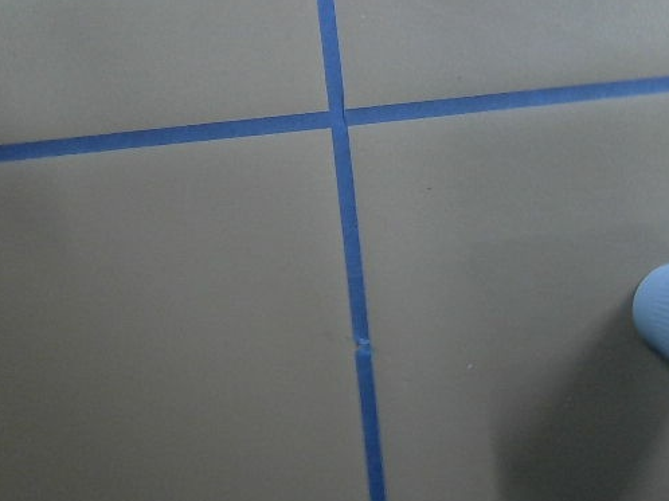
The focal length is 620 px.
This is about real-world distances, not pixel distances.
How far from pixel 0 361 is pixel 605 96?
1.278 ft

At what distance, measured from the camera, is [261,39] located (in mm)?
367

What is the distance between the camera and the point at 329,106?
1.207 feet

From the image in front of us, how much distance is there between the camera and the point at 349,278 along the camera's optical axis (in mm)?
371

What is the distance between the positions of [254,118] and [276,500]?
0.226 metres

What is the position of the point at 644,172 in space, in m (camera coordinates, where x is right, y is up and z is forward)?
(0.187, 0.047, 0.369)

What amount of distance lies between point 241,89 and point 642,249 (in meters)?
0.258

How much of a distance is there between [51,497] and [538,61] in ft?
1.266

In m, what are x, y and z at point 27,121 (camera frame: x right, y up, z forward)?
(-0.177, 0.075, 0.368)

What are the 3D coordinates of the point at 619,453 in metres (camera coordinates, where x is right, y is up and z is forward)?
(0.174, -0.123, 0.374)

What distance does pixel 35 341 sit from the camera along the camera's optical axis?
37.1cm

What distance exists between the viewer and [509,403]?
1.224 ft

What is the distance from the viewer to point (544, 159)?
1.210 feet

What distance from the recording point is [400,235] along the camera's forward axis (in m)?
0.370

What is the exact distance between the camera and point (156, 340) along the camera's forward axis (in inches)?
14.62

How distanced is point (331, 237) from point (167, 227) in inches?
3.77

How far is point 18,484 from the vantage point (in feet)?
1.225

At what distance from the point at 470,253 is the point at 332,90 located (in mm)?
126
